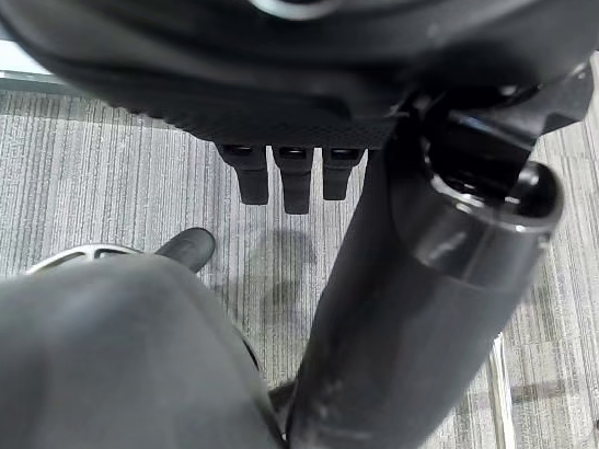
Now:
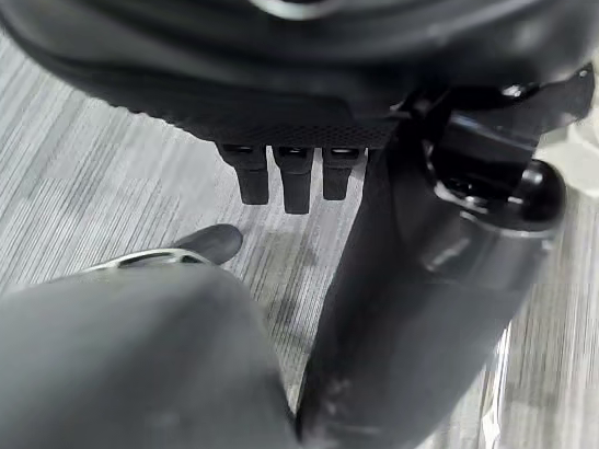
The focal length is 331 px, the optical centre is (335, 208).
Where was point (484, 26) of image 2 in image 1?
on the gripper
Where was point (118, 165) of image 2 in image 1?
[59, 204]
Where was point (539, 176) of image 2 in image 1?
on the gripper
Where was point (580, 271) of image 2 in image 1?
hidden
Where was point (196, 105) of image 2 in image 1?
on the gripper
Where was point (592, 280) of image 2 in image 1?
hidden
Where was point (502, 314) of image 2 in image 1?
on the gripper
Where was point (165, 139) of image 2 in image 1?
[99, 162]
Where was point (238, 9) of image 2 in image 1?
on the gripper
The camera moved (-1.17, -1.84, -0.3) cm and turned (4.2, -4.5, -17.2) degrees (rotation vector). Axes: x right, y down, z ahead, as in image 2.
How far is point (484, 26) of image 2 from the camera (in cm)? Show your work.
In image 1: it moves with the camera, so can't triangulate
Estimated depth ≈ 4.6 cm
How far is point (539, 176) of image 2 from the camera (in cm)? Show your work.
In image 1: it moves with the camera, so can't triangulate
Estimated depth ≈ 6.6 cm
